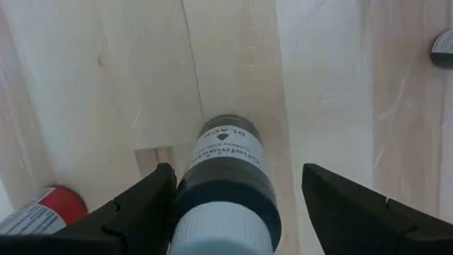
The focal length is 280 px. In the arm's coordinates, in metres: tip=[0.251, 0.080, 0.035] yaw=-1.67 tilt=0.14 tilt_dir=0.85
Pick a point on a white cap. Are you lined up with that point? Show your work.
White cap: pixel (221, 233)
Going straight down, the gripper lands at: (240, 173)
Gap right in the image ≈ -0.004 m
Gap up in the image ≈ 0.008 m (measured in the arm's xy plane; from this camera angle, the point appears below the landing spot)
Image right, in the arm's axes = (cos(yaw), sin(yaw)) = (cos(-1.67), sin(-1.67)) = (-0.099, -0.995)
Image up, in the arm's axes = (-sin(yaw), cos(yaw)) = (0.995, -0.099)
Move = gap right × image right + gap up × image up = -0.004 × (-0.099, -0.995) + 0.008 × (0.995, -0.099) = (0.008, 0.003) m
New position = tip + move = (0.251, 0.080) + (0.008, 0.003) = (0.259, 0.083) m
Length of the move = √(0.008² + 0.003²) = 0.009 m
Lined up (within 0.02 m)? 0.009 < 0.02, so yes
